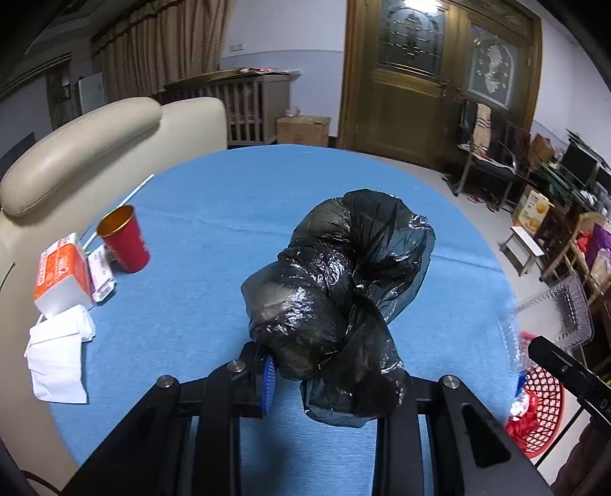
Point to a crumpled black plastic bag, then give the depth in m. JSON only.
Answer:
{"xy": [336, 289], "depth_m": 0.094}

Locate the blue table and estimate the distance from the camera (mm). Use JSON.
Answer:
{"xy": [214, 228], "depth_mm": 366}

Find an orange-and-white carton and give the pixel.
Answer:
(61, 275)

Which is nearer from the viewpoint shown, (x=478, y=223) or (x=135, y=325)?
(x=135, y=325)

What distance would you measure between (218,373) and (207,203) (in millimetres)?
415

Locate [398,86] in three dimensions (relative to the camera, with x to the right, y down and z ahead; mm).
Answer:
(990, -1828, 1780)

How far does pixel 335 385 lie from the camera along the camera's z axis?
2.81 inches

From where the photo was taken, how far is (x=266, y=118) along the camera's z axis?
5.876 ft

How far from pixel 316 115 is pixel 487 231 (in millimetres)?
2079

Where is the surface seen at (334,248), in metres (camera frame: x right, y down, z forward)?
(0.014, -0.006, 0.105)

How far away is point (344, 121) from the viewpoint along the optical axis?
220.3cm

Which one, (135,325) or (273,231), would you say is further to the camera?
(273,231)

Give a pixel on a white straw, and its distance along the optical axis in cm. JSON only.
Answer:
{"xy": [138, 187], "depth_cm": 48.8}

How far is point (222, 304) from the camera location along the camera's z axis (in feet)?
0.871

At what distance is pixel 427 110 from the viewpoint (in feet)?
6.125

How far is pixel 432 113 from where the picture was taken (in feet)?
6.124

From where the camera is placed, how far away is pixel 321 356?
8.0 cm

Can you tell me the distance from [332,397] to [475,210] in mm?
2334

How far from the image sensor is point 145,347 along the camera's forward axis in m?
0.217

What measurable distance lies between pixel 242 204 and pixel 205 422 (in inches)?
16.14

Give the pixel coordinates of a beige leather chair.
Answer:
(76, 152)

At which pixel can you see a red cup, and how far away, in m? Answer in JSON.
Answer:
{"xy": [124, 238], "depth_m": 0.254}

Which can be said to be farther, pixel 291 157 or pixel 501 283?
pixel 291 157
